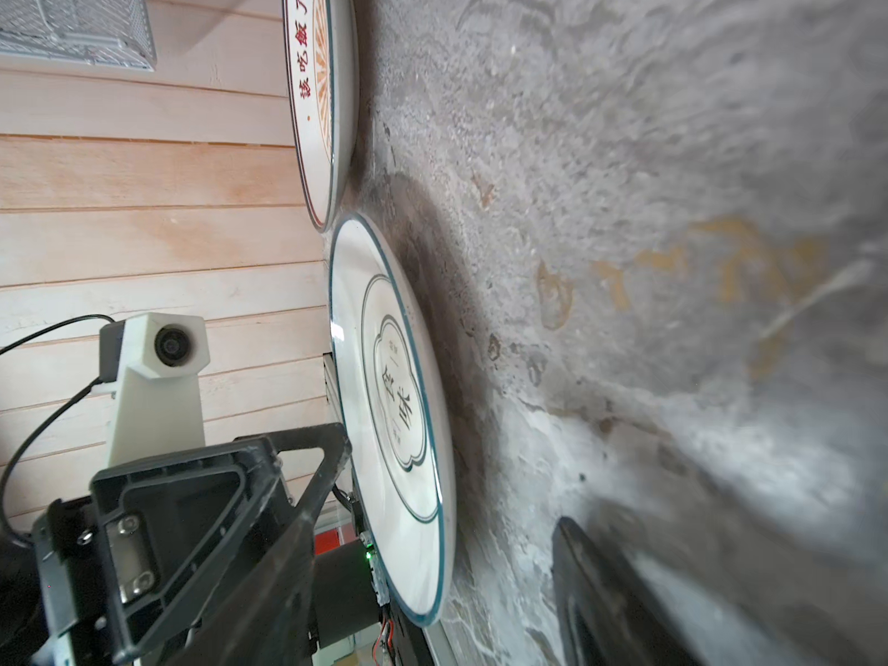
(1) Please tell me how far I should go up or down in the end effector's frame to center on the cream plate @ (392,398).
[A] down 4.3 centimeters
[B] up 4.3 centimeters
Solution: A
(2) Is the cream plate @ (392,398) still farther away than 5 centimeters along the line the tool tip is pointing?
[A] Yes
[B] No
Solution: A
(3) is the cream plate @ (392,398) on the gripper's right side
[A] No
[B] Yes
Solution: A
